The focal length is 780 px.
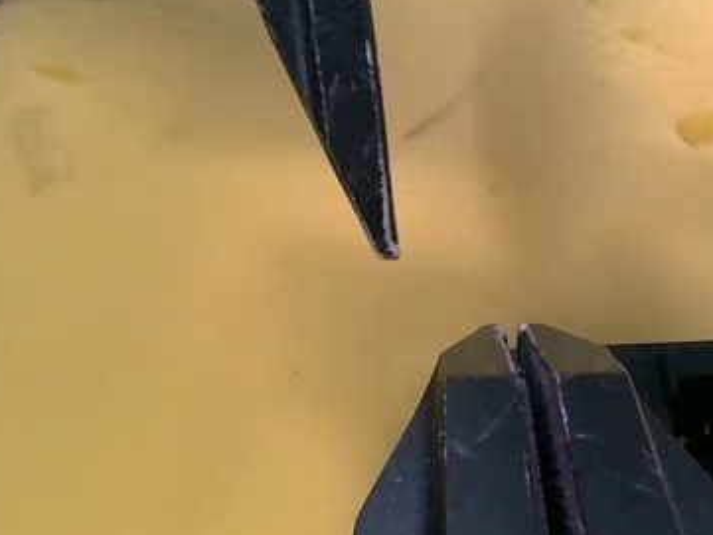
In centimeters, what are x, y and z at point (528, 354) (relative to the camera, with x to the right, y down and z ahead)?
(2.1, 1.0, 9.2)

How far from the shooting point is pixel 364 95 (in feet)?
0.358

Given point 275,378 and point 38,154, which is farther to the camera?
point 38,154

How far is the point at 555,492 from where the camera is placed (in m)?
0.066

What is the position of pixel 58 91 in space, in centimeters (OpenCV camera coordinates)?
(-6.9, -4.1, 19.0)

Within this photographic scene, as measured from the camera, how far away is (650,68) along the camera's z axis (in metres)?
0.186

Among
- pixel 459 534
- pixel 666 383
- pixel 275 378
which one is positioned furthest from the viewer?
pixel 275 378

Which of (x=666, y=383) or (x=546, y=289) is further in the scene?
(x=546, y=289)

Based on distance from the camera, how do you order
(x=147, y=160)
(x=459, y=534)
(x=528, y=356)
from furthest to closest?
1. (x=147, y=160)
2. (x=528, y=356)
3. (x=459, y=534)

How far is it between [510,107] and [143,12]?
98 mm

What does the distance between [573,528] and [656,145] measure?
13.1cm

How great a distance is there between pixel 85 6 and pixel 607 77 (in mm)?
135

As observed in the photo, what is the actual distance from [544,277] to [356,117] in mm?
60

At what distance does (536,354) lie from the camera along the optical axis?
0.290 ft

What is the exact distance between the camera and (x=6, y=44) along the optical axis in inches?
7.95

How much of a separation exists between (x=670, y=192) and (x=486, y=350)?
9.7cm

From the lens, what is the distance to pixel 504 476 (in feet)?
0.211

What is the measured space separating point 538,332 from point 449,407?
28 millimetres

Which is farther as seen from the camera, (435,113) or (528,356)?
(435,113)

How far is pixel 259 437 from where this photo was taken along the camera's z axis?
13.4 centimetres

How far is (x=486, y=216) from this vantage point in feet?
0.526

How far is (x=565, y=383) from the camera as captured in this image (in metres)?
0.076

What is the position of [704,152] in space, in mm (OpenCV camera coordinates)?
(79, -26, 169)
